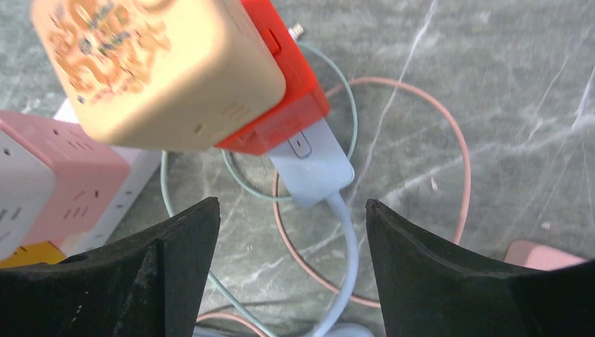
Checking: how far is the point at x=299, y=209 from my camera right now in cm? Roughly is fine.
23
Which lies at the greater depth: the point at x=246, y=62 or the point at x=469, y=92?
point at x=469, y=92
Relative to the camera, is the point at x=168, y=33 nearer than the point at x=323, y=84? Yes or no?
Yes
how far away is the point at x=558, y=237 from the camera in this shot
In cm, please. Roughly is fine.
20
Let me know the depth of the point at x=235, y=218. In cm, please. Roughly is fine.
24
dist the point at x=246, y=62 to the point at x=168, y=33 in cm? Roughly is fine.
2
